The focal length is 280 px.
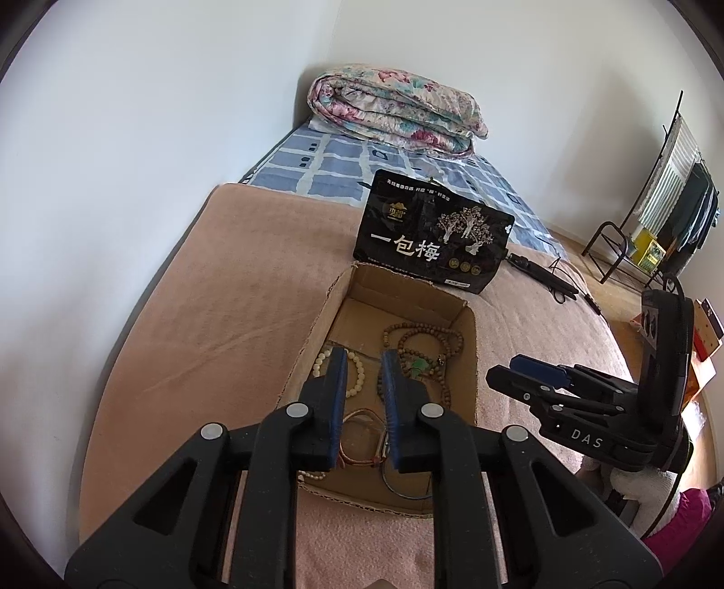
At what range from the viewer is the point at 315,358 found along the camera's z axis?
300mm

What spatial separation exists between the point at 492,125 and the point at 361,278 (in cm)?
156.3

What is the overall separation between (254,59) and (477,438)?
0.679 m

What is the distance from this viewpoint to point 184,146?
32.5 cm

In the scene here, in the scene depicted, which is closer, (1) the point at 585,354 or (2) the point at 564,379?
(2) the point at 564,379

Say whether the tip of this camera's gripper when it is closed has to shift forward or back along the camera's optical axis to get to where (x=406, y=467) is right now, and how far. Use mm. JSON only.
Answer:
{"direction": "back", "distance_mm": 64}

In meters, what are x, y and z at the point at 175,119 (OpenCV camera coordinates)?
(-0.259, -0.231, 0.273)

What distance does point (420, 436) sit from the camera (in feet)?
0.235

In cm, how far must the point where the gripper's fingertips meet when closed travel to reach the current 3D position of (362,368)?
18.7

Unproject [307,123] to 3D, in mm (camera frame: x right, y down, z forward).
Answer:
(-229, -677, 1018)

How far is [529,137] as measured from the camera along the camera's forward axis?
53.16 inches

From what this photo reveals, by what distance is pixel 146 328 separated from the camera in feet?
0.882

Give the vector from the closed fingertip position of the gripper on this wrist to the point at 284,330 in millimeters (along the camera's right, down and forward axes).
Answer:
(-93, 18, 195)

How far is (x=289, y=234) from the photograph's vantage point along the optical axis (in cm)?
45.7

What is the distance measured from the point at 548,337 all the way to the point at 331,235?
1.442 feet

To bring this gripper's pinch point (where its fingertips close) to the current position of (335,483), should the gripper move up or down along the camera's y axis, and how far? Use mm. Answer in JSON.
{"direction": "down", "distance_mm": 151}

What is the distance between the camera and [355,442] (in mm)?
248

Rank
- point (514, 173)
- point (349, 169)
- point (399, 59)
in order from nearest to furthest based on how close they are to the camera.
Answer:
point (349, 169)
point (399, 59)
point (514, 173)

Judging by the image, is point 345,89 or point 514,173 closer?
point 345,89

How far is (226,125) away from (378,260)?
40.0 centimetres

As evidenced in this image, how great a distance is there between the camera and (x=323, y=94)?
2.810 feet

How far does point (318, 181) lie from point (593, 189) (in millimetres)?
2140

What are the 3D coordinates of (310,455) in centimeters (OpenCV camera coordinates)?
(-1.4, 4.7, 6.7)

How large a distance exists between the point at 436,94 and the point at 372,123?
0.930ft

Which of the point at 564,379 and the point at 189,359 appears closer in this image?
the point at 564,379

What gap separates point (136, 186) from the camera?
24.5 cm

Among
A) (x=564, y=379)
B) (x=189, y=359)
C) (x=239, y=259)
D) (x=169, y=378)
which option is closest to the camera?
(x=564, y=379)
